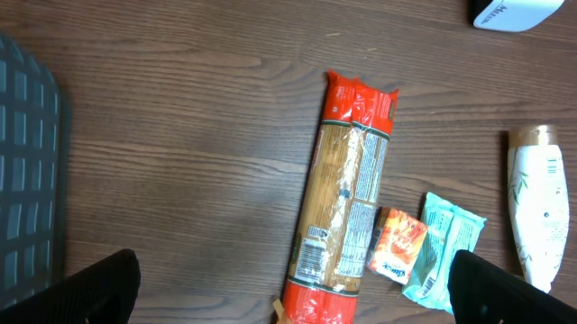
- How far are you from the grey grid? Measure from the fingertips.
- 270 millimeters
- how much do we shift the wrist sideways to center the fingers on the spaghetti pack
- 63 millimeters to the right
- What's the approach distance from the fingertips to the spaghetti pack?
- 199 millimeters
